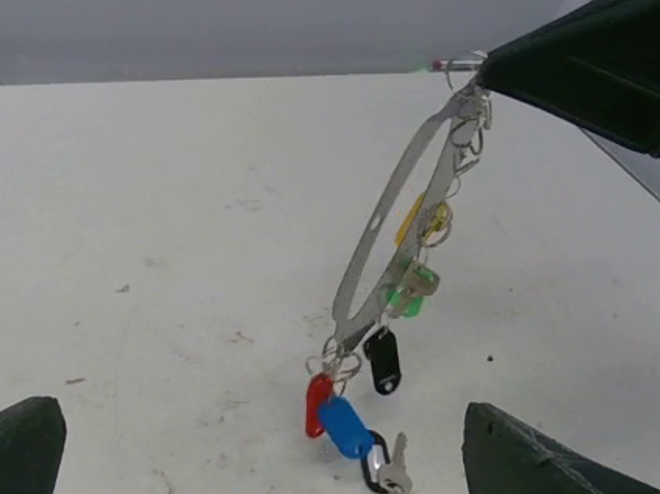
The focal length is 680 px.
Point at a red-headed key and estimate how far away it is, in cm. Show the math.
Pixel: (322, 386)
Endpoints: (319, 374), (319, 435)
Apparent size = 435 - 374 = 61 px
True size ~ 4.2 cm
Depth = focal length * true size / apparent size = 680 * 4.2 / 61 = 46.8 cm
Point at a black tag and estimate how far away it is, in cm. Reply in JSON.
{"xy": [382, 344], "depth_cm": 41.8}
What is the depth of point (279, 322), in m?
0.528
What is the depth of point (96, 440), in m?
0.426
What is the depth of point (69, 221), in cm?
54.6
